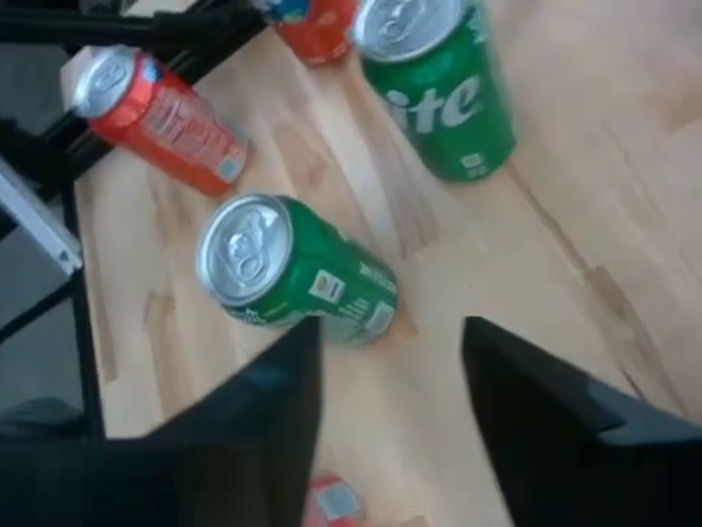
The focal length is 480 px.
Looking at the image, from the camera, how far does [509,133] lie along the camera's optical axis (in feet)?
0.915

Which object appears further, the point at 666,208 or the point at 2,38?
the point at 2,38

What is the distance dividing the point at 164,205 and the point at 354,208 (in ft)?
0.650

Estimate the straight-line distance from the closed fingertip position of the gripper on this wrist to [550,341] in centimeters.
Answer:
18.4

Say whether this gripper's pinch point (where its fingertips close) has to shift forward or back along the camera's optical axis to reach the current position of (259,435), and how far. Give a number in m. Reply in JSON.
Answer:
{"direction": "back", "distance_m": 0.050}

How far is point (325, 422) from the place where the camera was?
309 millimetres

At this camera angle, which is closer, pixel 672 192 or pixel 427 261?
pixel 672 192

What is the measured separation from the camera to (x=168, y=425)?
0.205 feet

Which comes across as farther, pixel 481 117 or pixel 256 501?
pixel 481 117

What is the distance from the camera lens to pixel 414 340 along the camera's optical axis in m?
0.298

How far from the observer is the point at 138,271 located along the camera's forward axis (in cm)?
42.9

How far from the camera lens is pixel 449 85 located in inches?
8.61

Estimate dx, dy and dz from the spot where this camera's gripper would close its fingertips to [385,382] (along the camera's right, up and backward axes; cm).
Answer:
(0.9, -5.7, -18.9)

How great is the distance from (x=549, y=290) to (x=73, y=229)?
17.77 inches

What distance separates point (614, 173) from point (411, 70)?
14.4cm

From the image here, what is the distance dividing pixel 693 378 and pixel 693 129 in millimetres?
137

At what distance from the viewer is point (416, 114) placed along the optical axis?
0.774 ft

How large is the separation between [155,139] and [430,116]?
0.200 meters

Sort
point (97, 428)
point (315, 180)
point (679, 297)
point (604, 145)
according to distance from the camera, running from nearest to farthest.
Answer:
point (679, 297) < point (604, 145) < point (315, 180) < point (97, 428)

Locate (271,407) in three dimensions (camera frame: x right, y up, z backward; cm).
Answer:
(-1.1, -2.0, -6.5)

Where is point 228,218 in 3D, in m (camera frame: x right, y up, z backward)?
(-0.058, 0.021, -0.228)

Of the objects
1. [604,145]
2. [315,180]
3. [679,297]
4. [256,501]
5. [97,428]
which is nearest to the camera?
[256,501]

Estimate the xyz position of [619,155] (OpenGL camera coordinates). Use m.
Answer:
(0.157, 0.063, -0.273)

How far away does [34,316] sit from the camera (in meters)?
0.481

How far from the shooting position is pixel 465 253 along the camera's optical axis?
299mm

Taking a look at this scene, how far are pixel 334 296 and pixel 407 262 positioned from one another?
9.4 centimetres

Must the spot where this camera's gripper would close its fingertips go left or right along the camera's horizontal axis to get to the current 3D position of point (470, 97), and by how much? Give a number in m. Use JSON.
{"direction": "right", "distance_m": 0.045}
